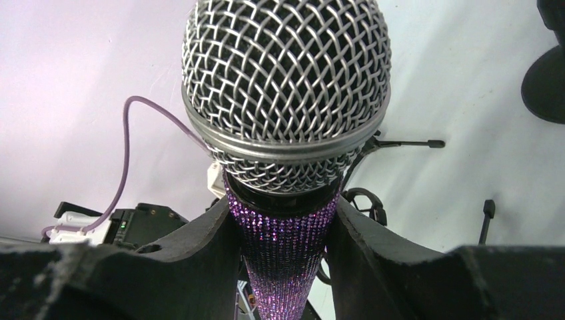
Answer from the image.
[request] Which one is deeper in the image, the surface at 78,65 or the surface at 340,142?
[reply] the surface at 78,65
[request] what depth is the surface at 154,79 at
Answer in mm.
[reply] 695 mm
[request] How far back from the lens is the surface at 446,166 in mm?
[reply] 404 mm
[request] does the surface at 223,53 exceed 40 mm in distance from the camera
[reply] yes
[request] Is the surface at 329,55 less than 150 mm away from where the picture was taken?
[reply] yes
[request] What distance separates the surface at 332,71 from the camera in mm?
[reply] 62 mm
